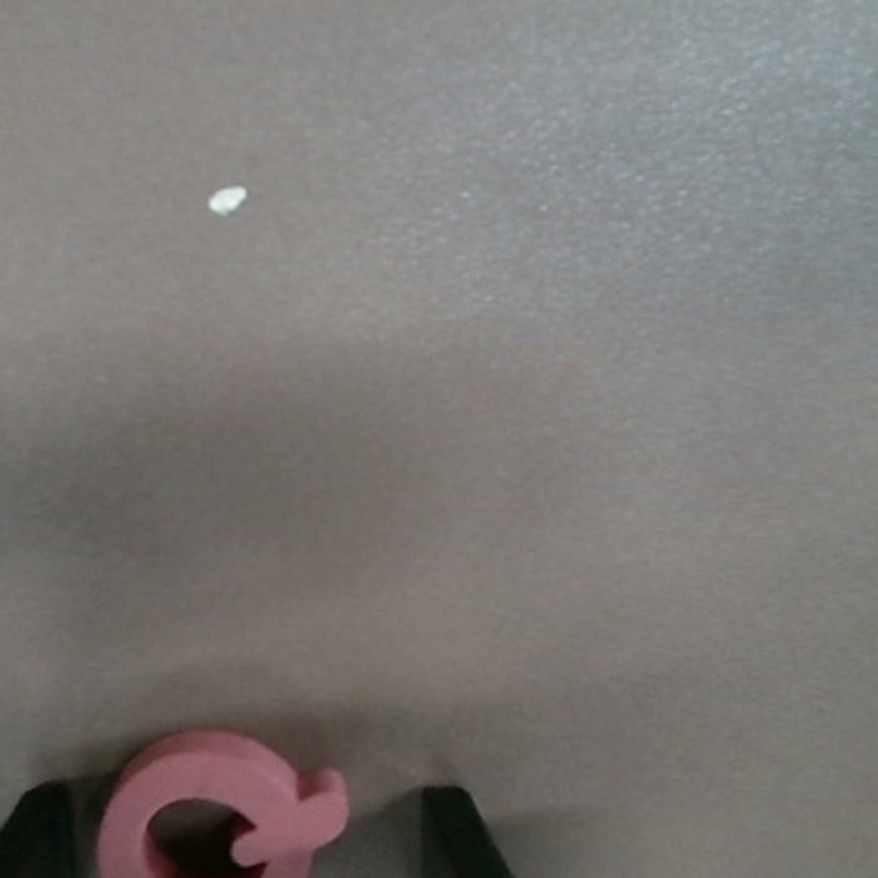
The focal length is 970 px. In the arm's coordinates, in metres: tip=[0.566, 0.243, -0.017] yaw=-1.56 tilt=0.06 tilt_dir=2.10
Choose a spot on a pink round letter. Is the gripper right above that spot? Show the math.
Pink round letter: pixel (222, 836)
Going straight down, the gripper lands at: (248, 828)
Offset right in the picture ~ -0.003 m
Offset up in the picture ~ 0.004 m
Picture right, in the arm's axes = (cos(yaw), sin(yaw)) = (cos(-1.56), sin(-1.56)) = (0.011, -1.000)
Picture up, in the arm's axes = (-sin(yaw), cos(yaw)) = (1.000, 0.011)
Move = offset right * picture right + offset up * picture up = -0.003 * (0.011, -1.000) + 0.004 * (1.000, 0.011) = (0.004, 0.003) m
Target = tip + move = (0.566, 0.243) + (0.004, 0.003) = (0.570, 0.246) m
Distance to move = sqrt(0.004**2 + 0.003**2) = 0.005 m
Lined up (within 0.02 m)? 0.005 < 0.02, so yes
